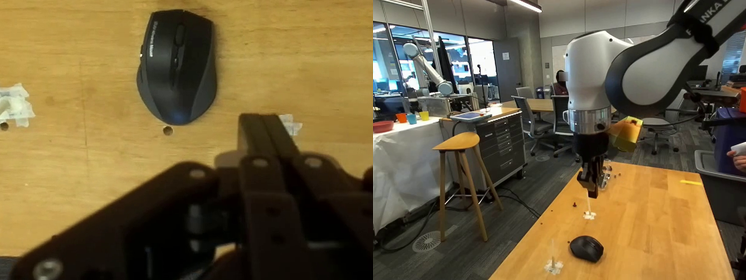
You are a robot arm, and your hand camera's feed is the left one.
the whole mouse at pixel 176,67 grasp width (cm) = 6.7
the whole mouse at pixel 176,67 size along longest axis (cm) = 10.2
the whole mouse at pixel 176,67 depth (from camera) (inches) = 14.6
